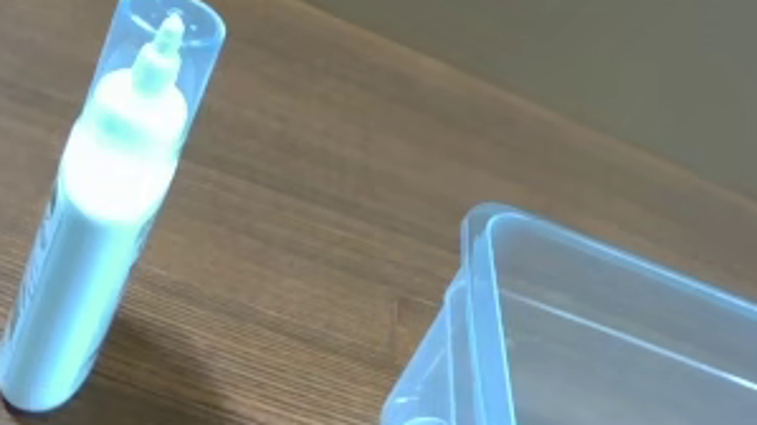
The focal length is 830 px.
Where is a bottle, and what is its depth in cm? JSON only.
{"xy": [163, 44], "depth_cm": 22.2}
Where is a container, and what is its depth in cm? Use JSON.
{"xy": [581, 398], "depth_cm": 31.3}
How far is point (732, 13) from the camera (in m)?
0.597
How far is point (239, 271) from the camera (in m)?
0.352
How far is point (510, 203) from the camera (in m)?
0.502
